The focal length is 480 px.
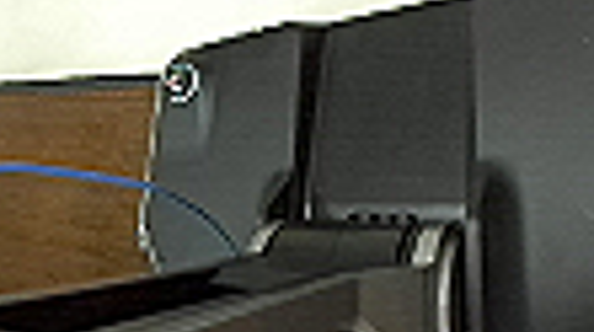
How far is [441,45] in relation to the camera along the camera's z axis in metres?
0.504

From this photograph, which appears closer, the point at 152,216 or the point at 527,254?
the point at 527,254

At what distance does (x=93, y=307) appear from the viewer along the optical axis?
229 mm

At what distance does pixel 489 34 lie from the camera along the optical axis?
1.431 ft

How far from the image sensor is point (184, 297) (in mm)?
271

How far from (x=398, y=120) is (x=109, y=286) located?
0.349 meters

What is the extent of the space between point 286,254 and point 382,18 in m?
0.306

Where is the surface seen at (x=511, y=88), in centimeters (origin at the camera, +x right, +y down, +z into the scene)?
(18.9, -6.9, 41.9)

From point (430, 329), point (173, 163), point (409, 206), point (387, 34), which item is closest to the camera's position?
point (430, 329)

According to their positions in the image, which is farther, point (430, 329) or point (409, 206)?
point (409, 206)

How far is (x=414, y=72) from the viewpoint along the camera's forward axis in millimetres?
513

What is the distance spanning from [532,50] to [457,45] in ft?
0.297

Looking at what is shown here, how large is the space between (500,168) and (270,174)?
24.2 cm

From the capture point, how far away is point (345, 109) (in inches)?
21.55

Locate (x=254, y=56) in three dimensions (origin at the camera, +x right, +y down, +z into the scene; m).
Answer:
(-0.051, -0.133, 0.586)

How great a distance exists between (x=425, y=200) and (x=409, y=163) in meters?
0.044

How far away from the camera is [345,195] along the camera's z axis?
1.707 feet

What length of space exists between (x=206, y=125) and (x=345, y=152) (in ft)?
0.607

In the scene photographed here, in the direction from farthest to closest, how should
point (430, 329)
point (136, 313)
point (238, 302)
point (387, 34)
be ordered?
point (387, 34), point (430, 329), point (136, 313), point (238, 302)

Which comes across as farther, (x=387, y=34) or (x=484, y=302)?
(x=387, y=34)

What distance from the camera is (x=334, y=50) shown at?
0.577m

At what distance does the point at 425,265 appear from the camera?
0.343m

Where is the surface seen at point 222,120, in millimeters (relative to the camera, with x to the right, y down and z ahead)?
(-91, -56, 594)
